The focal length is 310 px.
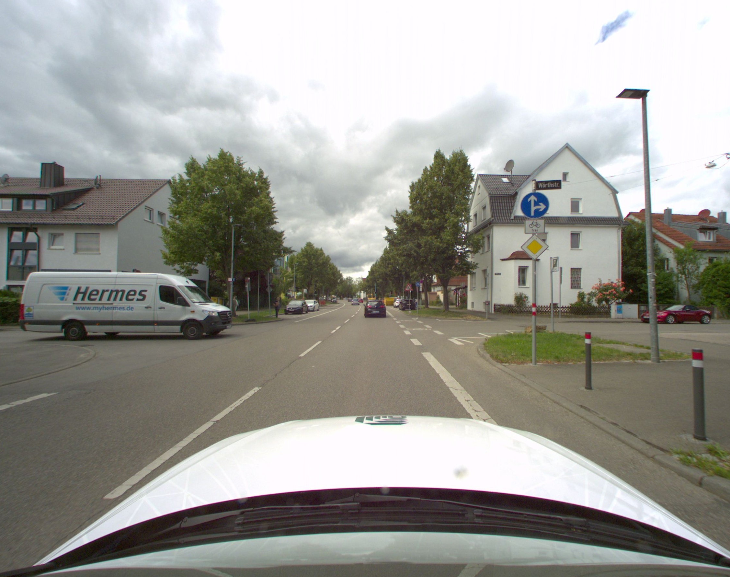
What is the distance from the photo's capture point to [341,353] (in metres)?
8.74

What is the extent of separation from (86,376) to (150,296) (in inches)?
256

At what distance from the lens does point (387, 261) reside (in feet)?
207

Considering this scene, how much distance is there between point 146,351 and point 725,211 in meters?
50.9

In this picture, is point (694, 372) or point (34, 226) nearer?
point (694, 372)

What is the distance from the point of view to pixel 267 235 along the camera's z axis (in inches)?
856

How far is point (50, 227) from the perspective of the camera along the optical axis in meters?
23.2

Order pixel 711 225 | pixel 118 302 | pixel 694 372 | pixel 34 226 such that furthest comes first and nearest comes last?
pixel 711 225 > pixel 34 226 > pixel 118 302 > pixel 694 372

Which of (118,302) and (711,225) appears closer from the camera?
(118,302)

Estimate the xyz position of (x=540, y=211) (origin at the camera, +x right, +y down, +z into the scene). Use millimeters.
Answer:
(3883, -1678, 6814)

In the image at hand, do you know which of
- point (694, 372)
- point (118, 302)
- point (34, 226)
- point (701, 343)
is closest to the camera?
point (694, 372)

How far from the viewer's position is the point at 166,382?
5.99m

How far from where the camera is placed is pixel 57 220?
22.7m

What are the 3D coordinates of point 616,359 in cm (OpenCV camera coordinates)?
(580, 162, 695)

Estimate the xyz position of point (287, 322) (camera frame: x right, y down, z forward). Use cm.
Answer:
(-512, 223, 2105)

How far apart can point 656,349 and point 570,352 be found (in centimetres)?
260

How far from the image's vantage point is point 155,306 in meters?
12.3

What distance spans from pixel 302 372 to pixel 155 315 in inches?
347

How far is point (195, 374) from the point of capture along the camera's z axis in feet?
21.6

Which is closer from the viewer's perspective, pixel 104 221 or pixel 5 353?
pixel 5 353

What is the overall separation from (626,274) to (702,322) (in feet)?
40.5

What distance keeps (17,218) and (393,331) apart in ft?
91.7

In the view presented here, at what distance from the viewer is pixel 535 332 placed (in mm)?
12059
